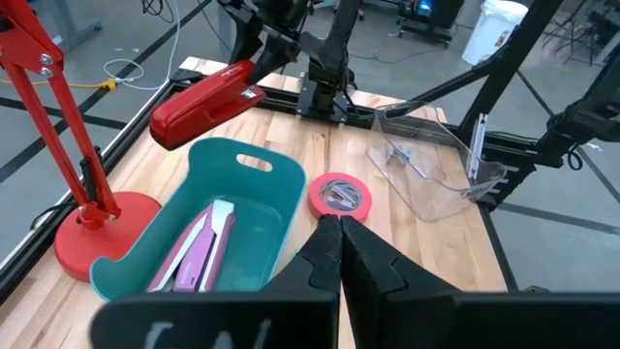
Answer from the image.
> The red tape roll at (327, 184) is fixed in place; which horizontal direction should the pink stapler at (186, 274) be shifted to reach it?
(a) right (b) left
a
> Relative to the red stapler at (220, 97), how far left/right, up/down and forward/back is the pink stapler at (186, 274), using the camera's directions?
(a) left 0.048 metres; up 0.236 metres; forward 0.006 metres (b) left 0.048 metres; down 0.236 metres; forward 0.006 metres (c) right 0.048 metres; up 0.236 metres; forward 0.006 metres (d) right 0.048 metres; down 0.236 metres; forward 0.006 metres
b
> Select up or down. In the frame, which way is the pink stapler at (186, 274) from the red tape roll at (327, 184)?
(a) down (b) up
a
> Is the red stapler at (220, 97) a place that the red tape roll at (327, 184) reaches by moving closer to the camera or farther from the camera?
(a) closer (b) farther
a
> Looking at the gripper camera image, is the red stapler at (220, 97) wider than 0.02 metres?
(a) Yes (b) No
a
